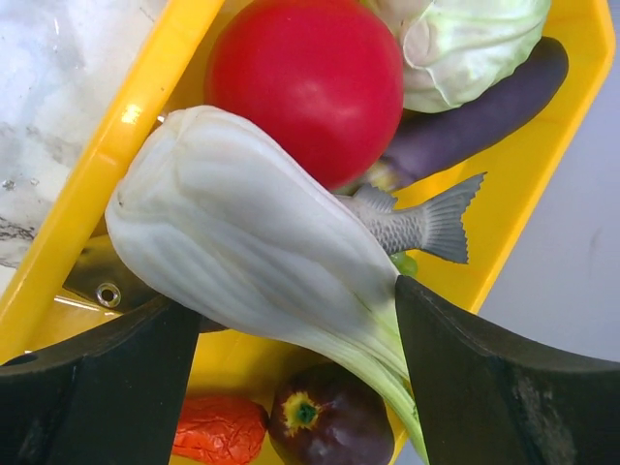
(1) Please report the left/right offset of the yellow tray seen at [40, 315] from the gripper. Give it in millimeters.
Solution: 74 mm to the left
(2) Is the gripper to the left of the long pale green vegetable seen at [216, 218] in the image?
Solution: no
